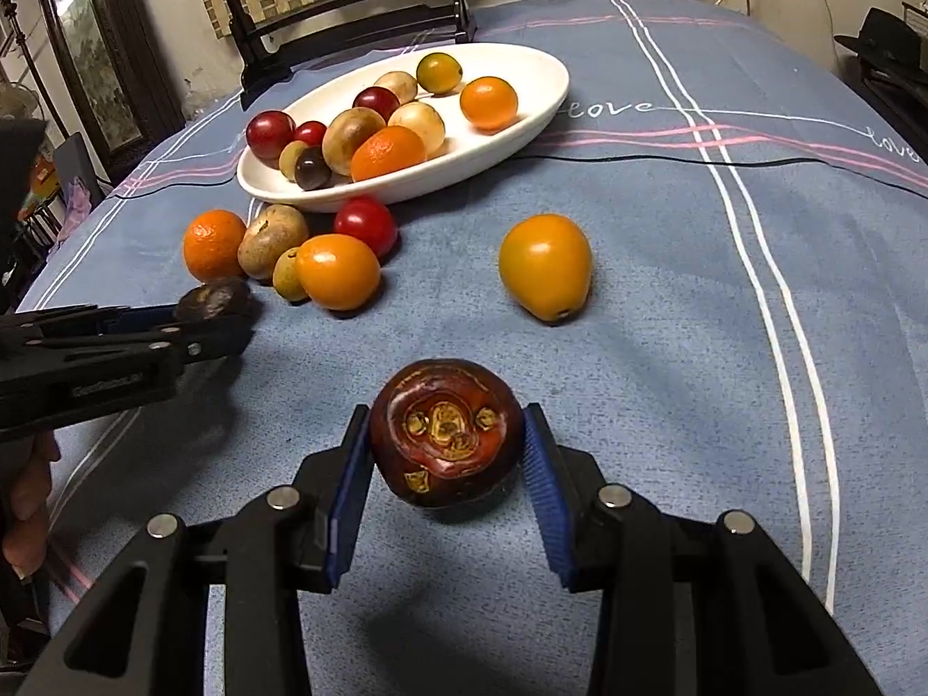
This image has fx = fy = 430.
[request] Please work out how wide the dark red-brown fruit seen at (447,420) is. (in inches)
[reply] 1.6 inches
[request] Calculate the distance from the dark red-brown fruit seen at (447,420) to the white plate seen at (539,78). (in inches)
[reply] 11.1 inches
[request] Could you estimate how far the white plate is from the camera in inches?
[reply] 11.3 inches
[request] What's the camera's distance to the orange-yellow fruit seen at (211,241) in inches?
[reply] 8.3 inches
[request] Say the depth of the dark red-brown fruit seen at (447,420). (in inches)
[reply] 4.1 inches
